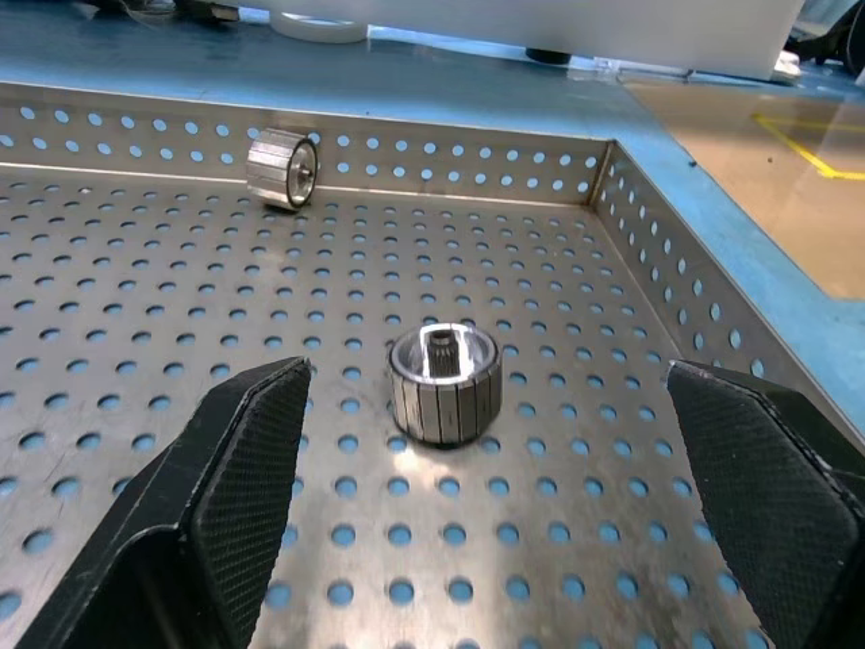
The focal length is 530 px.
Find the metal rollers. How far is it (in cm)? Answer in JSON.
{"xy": [445, 383], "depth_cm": 15.1}
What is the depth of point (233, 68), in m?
0.400
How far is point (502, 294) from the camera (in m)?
0.223
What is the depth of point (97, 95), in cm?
25.3
